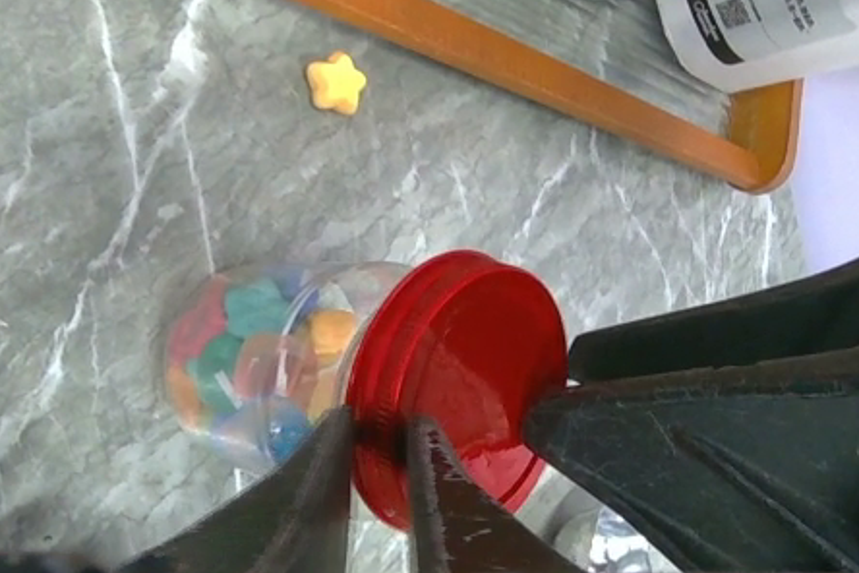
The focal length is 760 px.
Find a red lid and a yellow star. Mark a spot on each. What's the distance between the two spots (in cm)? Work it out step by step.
Red lid: pixel (463, 345), depth ≈ 16.6 cm
Yellow star: pixel (333, 78), depth ≈ 28.6 cm
Difference across the image ≈ 10.8 cm
Depth difference = 28.6 − 16.6 = 12.0 cm
Total distance = √(difference across the image² + depth difference²) = √(10.8² + 12.0²) = 16.1 cm
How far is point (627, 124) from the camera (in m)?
0.371
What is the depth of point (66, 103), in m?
0.244
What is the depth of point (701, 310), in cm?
19.8
